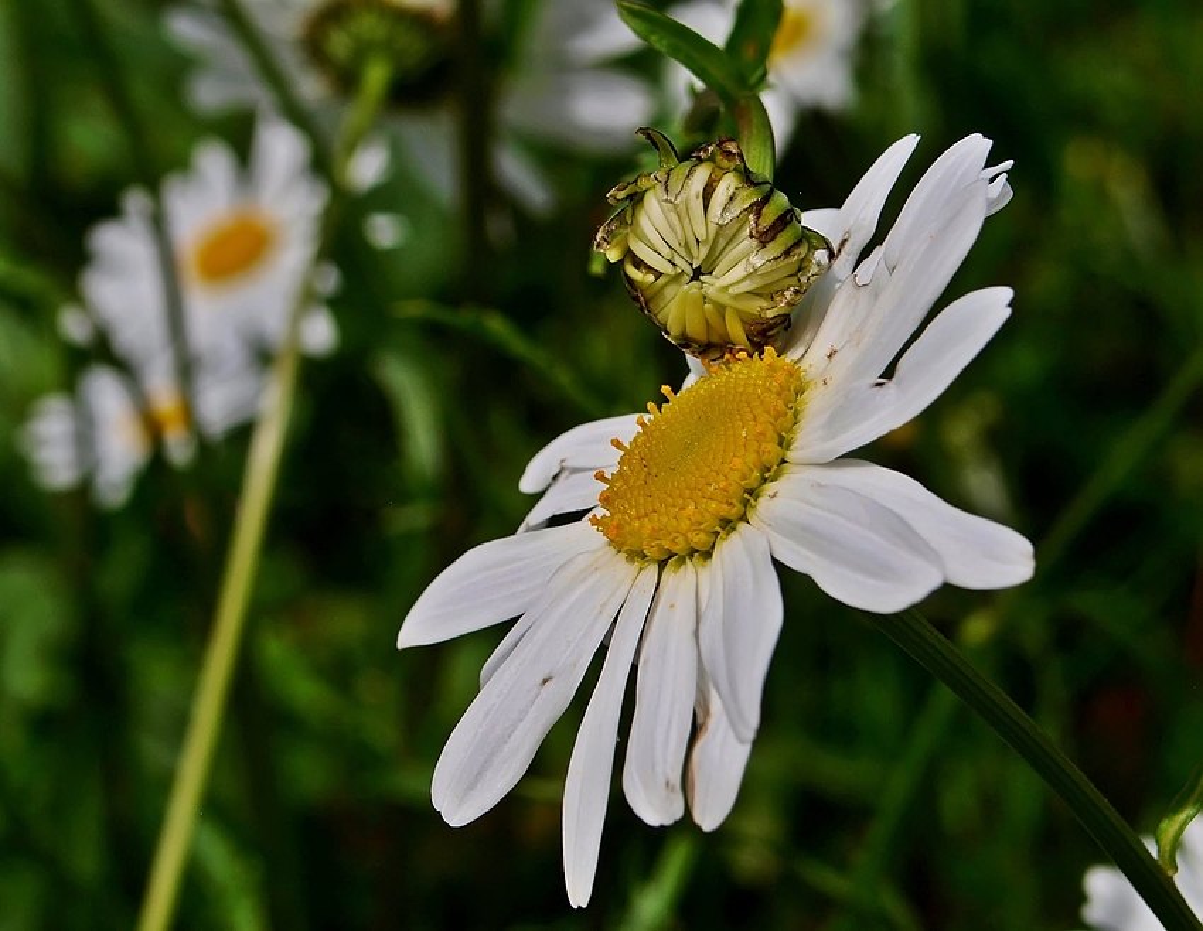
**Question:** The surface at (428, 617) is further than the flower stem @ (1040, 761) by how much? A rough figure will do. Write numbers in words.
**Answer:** three centimetres

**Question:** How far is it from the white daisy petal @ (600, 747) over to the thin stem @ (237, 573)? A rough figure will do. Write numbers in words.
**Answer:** eight centimetres

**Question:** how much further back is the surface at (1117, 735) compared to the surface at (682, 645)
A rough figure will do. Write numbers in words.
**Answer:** thirteen centimetres

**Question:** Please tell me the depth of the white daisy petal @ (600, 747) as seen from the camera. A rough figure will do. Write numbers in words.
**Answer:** fourteen centimetres

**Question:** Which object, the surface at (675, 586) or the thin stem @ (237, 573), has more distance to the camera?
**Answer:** the thin stem @ (237, 573)

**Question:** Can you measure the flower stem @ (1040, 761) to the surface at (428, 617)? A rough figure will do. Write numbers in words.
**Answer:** five centimetres

